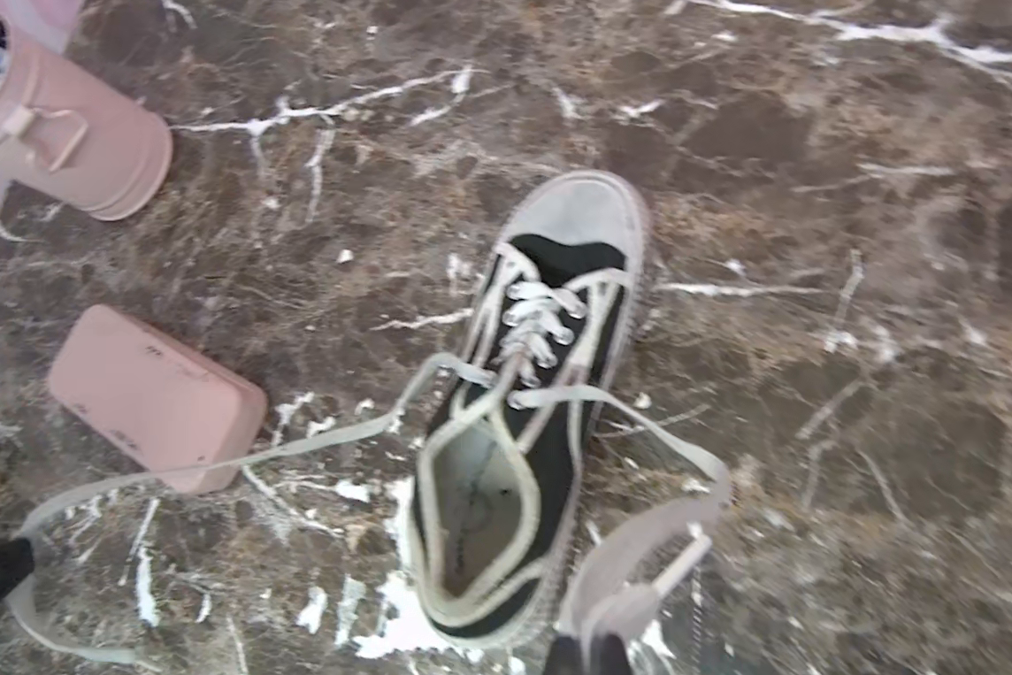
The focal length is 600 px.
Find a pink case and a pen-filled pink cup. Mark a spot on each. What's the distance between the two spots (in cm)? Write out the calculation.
Pink case: at (165, 404), depth ≈ 38.5 cm
Pen-filled pink cup: at (53, 132), depth ≈ 40.2 cm
Gap in the image plane ≈ 19.3 cm
Depth gap = 40.2 - 38.5 = 1.7 cm
Total distance = sqrt(gap in the image plane^2 + depth gap^2) = sqrt(19.3^2 + 1.7^2) = 19.4 cm
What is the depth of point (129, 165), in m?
0.453
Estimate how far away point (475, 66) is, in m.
0.425
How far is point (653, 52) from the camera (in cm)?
39.0
